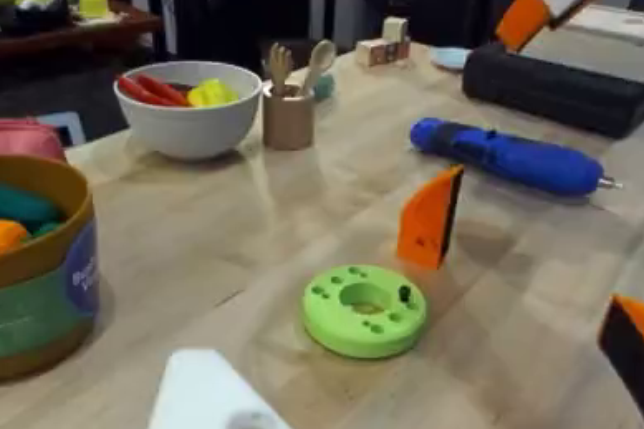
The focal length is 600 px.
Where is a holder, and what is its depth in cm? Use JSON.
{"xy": [288, 111], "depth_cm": 65.3}
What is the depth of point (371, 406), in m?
0.38
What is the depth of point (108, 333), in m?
0.42
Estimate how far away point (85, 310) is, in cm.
39.5
